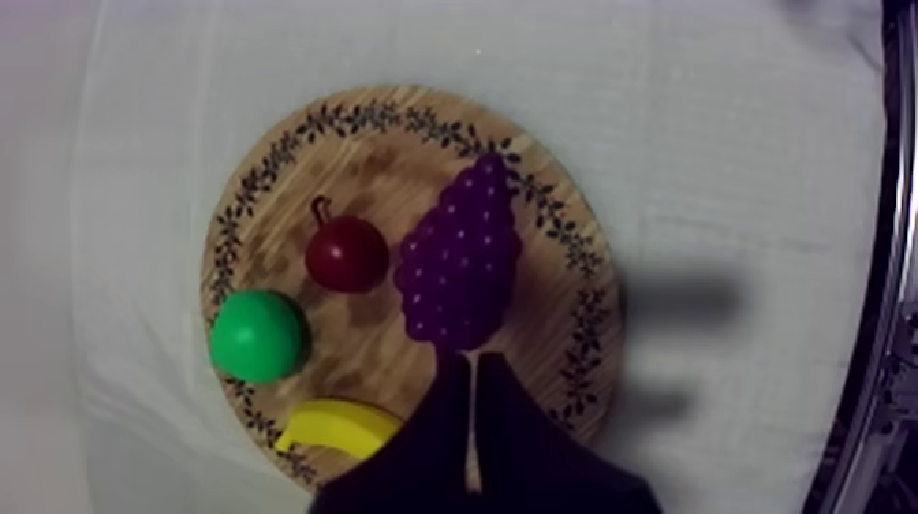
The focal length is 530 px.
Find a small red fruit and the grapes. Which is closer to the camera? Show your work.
Small red fruit: at (344, 254), depth ≈ 32.6 cm
Grapes: at (462, 261), depth ≈ 29.5 cm
Compare the depths: 29.5 < 32.6
Closer: grapes
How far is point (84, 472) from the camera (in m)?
0.513
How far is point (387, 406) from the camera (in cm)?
37.5
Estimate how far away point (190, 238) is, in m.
0.417
